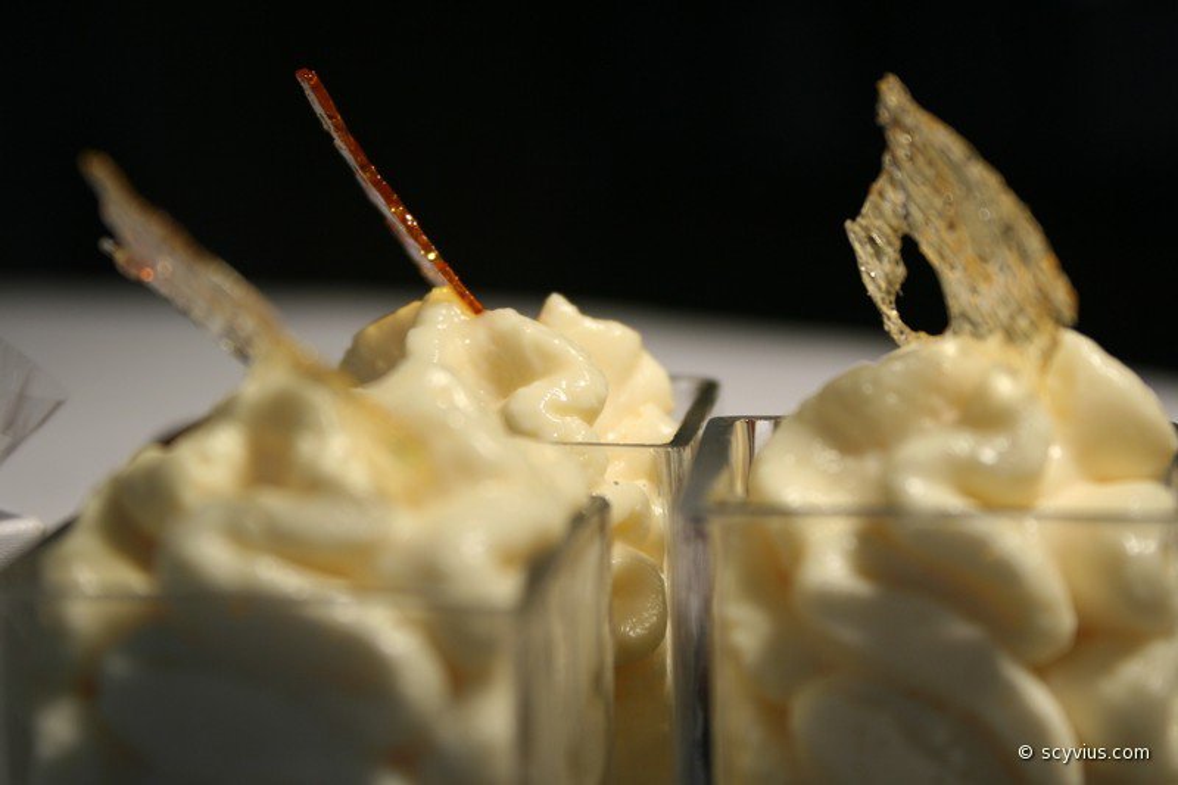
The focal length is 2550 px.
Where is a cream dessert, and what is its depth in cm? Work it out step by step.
Pixel: (551, 405)
Opposite edges: (304, 69), (669, 776)
Size in the image = √((669 − 304)² + (776 − 69)²) = 796 px
Physical size ≈ 9.1 cm
Distance = focal length × physical size / size in the image = 2550 × 9.1 / 796 = 29.2 cm
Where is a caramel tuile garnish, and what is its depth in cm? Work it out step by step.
Pixel: (957, 236)
Opposite edges: (881, 80), (1049, 354)
Size in the image = √((1049 − 881)² + (354 − 80)²) = 321 px
Physical size ≈ 3.4 cm
Distance = focal length × physical size / size in the image = 2550 × 3.4 / 321 = 27.0 cm
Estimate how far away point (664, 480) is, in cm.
27.9
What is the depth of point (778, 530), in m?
0.25
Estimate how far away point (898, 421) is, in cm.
25.7
